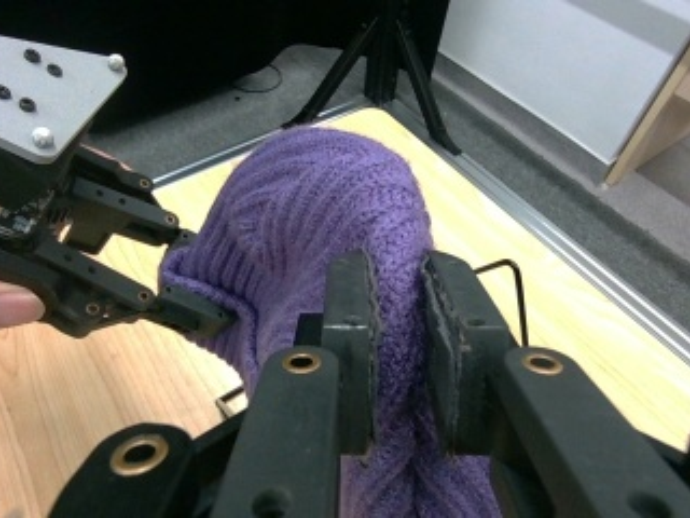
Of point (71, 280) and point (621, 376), point (621, 376) is lower.
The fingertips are 27.1 centimetres off the tabletop.
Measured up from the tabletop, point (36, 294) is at 21.3 centimetres.
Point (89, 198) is 20.9 centimetres above the tabletop.
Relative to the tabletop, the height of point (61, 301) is 20.8 centimetres.
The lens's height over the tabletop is 36.3 centimetres.
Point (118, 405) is 0.0 centimetres above the tabletop.
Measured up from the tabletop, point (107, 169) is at 21.0 centimetres.
